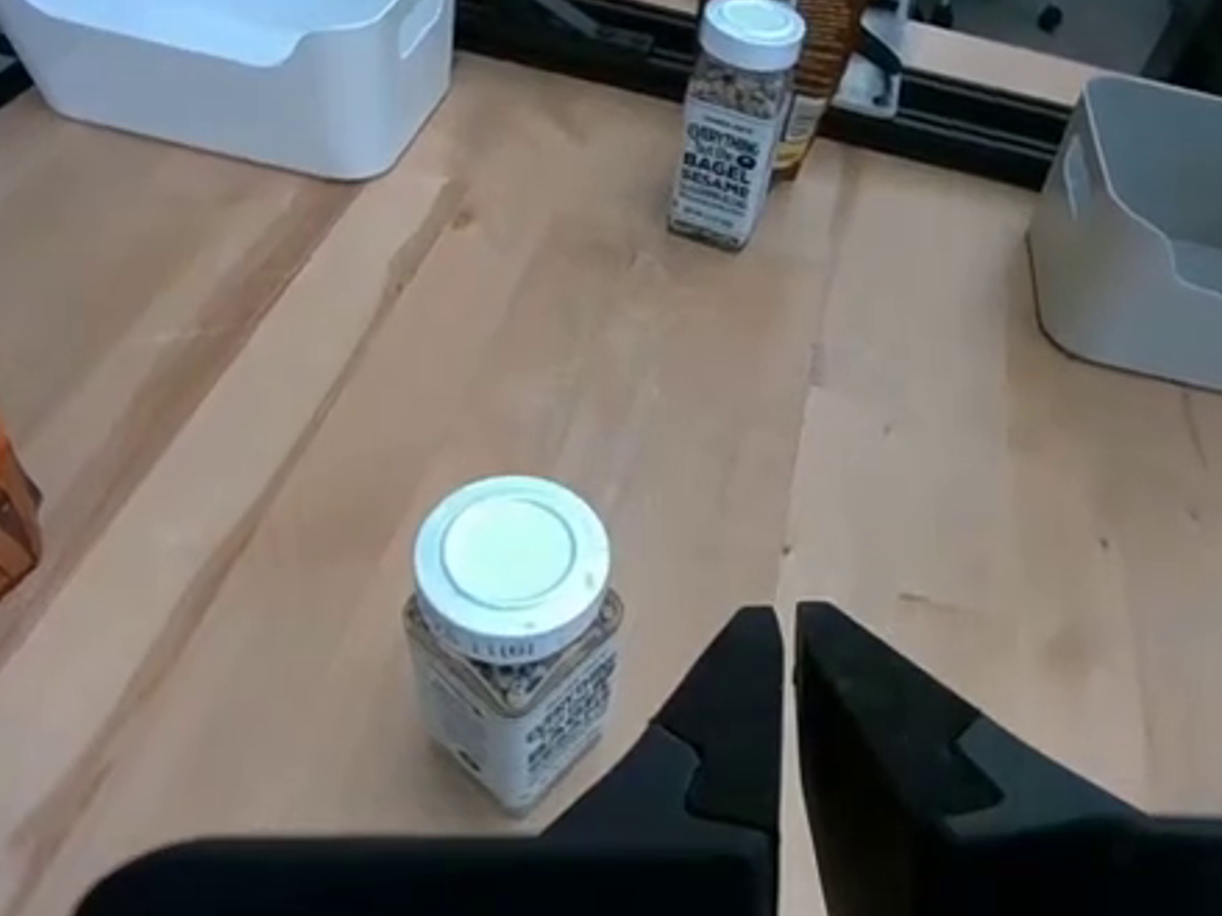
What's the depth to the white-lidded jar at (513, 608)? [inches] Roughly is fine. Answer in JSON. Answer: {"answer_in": 8}
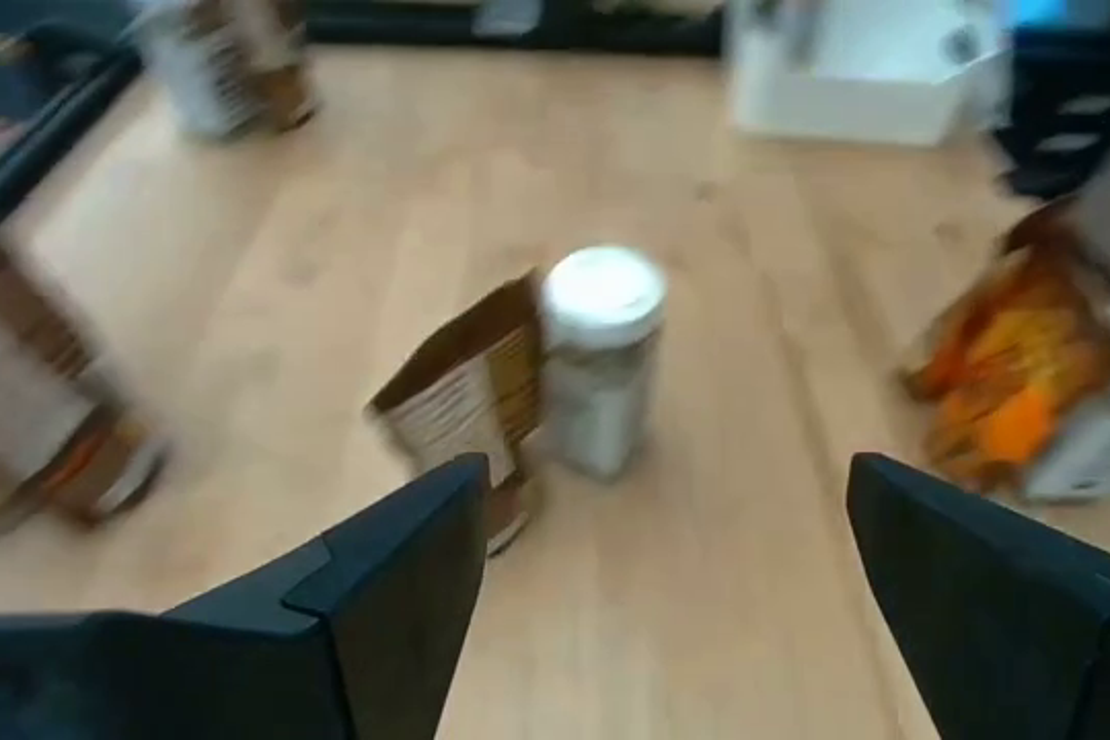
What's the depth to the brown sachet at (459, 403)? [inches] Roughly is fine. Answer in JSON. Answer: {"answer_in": 9}
